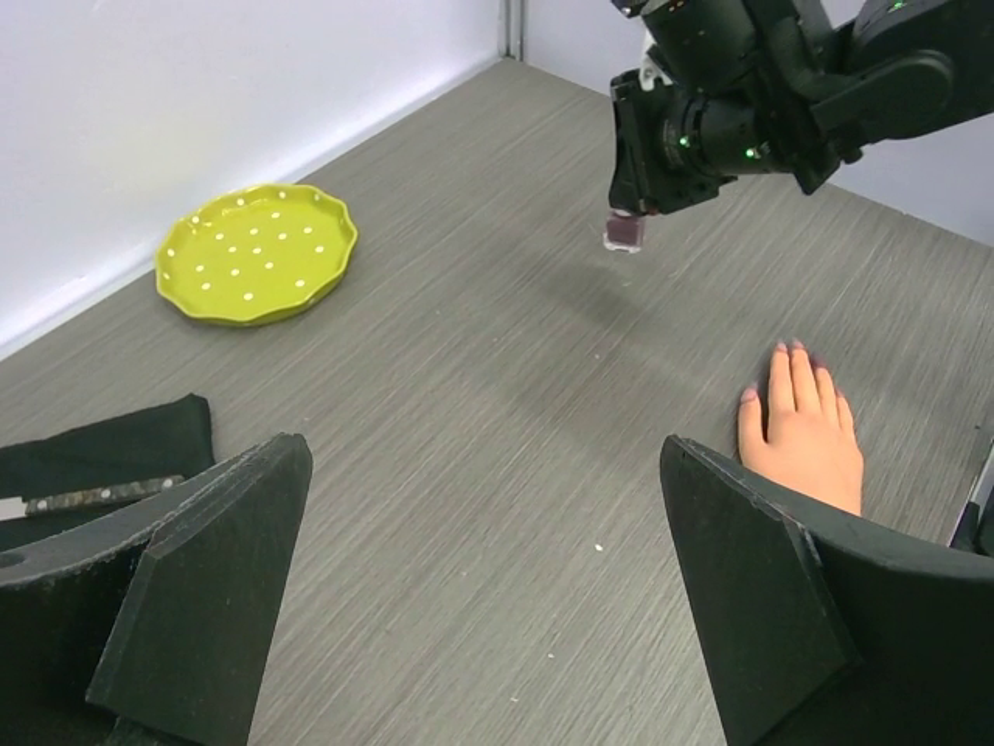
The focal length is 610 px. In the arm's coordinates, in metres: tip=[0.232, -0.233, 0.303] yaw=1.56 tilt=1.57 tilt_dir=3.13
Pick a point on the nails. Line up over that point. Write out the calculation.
Nails: at (780, 344)
Where the gripper would land: (505, 703)
Error right in the image ≈ 0.235 m
Error up in the image ≈ 0.263 m
Image right, in the arm's axes = (cos(yaw), sin(yaw)) = (cos(1.56), sin(1.56)) = (0.011, 1.000)
Image up, in the arm's axes = (-sin(yaw), cos(yaw)) = (-1.000, 0.011)
Move = error right * image right + error up * image up = 0.235 * (0.011, 1.000) + 0.263 * (-1.000, 0.011) = (-0.260, 0.238) m
Target = tip + move = (0.232, -0.233) + (-0.260, 0.238) = (-0.028, 0.005) m
Length of the move = sqrt((-0.260)^2 + 0.238^2) = 0.352 m
Already lined up (within 0.02 m)? 0.352 >= 0.02, so no
